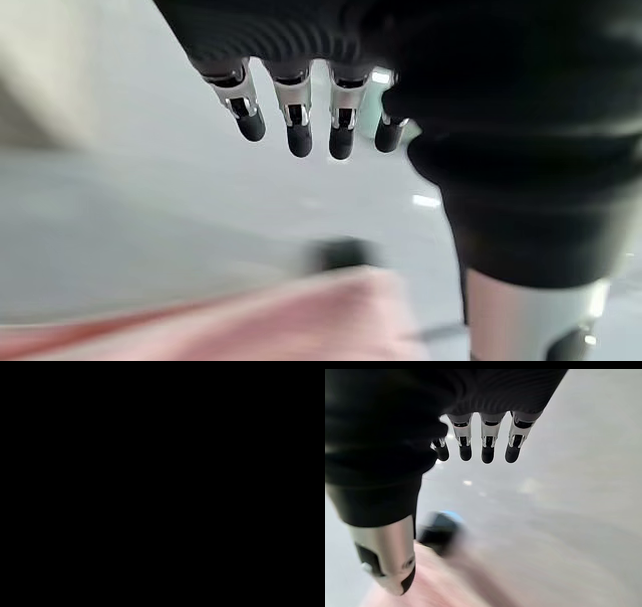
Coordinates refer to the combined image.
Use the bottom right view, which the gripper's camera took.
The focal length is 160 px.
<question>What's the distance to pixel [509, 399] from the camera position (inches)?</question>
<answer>3.2</answer>
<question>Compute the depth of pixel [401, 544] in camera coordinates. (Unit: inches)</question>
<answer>2.8</answer>
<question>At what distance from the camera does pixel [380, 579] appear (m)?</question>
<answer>0.078</answer>
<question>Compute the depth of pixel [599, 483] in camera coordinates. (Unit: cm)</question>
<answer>25.4</answer>
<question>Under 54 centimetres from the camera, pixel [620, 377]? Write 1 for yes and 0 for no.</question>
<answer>1</answer>
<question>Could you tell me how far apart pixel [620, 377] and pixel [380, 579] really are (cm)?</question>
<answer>42.0</answer>
